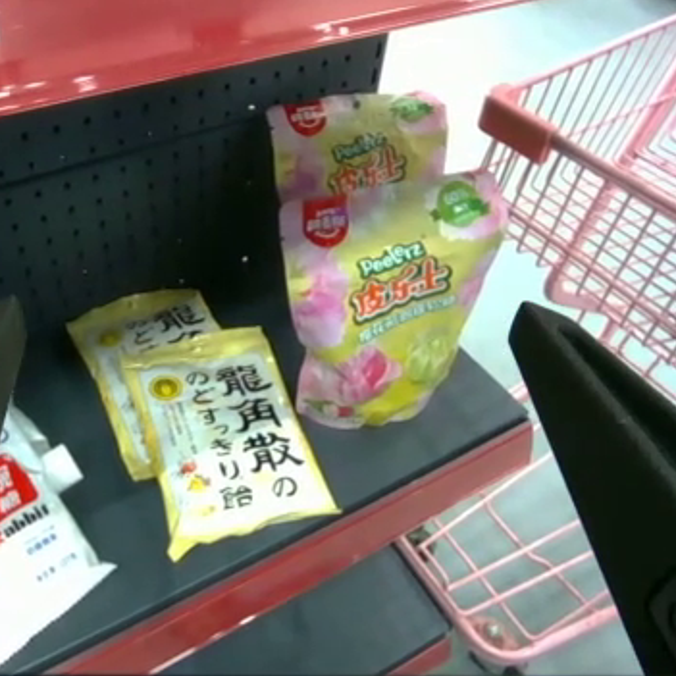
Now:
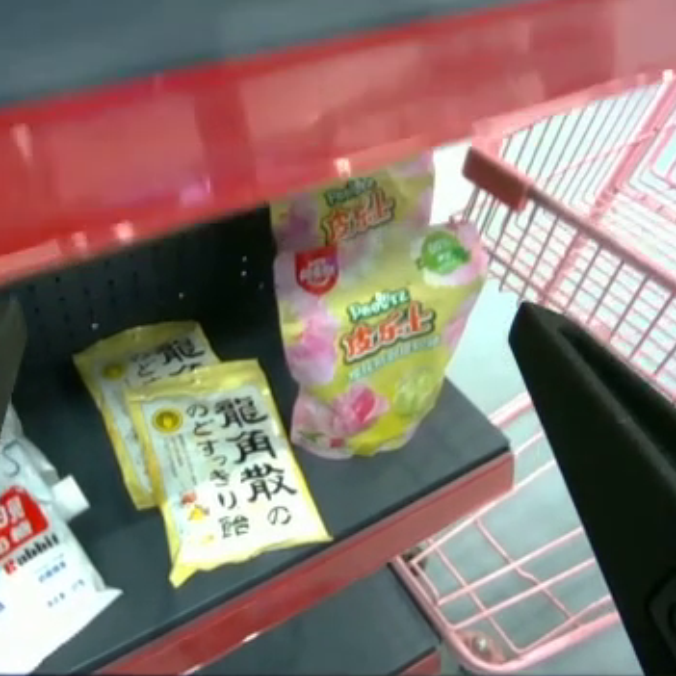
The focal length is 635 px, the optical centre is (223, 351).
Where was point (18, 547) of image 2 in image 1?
[5, 518]
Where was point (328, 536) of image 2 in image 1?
[337, 508]
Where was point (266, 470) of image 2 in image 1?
[271, 439]
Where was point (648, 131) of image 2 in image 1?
[670, 92]
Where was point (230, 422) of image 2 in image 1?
[232, 390]
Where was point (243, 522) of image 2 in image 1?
[246, 494]
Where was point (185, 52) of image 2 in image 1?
out of view
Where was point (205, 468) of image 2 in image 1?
[205, 437]
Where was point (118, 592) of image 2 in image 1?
[112, 566]
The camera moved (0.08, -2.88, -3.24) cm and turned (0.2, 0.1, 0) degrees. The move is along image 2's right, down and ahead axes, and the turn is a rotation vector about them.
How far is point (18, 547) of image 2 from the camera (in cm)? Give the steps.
In image 1: (5, 518)
Lens distortion: small
With the camera's turn undone = (5, 518) rotated by (-0.2, -0.1, 0) degrees = (4, 520)
Disparity in y = 520 − 547 = -27 px
Pixels from centre = 520 − 351 = 169 px
Depth = (focal length × move down − pixels from centre × move ahead) ÷ disparity = (635 × (-2.88) − 169 × (-3.24)) ÷ (-27) = (-1828.8 − (-547.56)) ÷ (-27) = -1281.24 ÷ (-27) = 47.5 cm
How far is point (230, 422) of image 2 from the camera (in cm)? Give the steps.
In image 1: (232, 390)
Lens distortion: small
With the camera's turn undone = (232, 390) rotated by (-0.2, -0.1, 0) degrees = (231, 392)
Disparity in y = 392 − 422 = -30 px
Pixels from centre = 392 − 351 = 41 px
Depth = (focal length × move down − pixels from centre × move ahead) ÷ disparity = (635 × (-2.88) − 41 × (-3.24)) ÷ (-30) = (-1828.8 − (-132.84)) ÷ (-30) = -1695.96 ÷ (-30) = 56.5 cm
